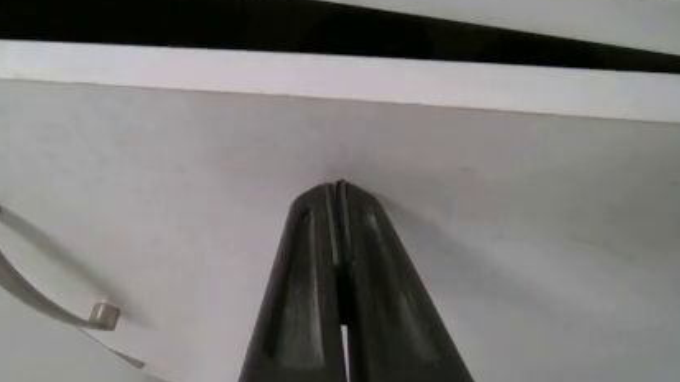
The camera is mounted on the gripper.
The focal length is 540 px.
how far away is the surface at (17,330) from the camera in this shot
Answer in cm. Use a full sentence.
The camera is separated from the surface at (17,330) by 98.0 centimetres.
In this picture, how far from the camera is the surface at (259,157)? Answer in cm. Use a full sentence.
Measured from the camera, the surface at (259,157) is 13.4 centimetres away.
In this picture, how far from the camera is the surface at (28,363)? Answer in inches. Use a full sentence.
Relative to the camera, the surface at (28,363) sits at a depth of 37.3 inches.
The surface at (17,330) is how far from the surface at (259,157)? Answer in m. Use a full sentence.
The segment joining the surface at (259,157) and the surface at (17,330) has a length of 1.078 metres.
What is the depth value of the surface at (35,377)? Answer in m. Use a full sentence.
In camera coordinates, the surface at (35,377) has a depth of 0.932 metres.
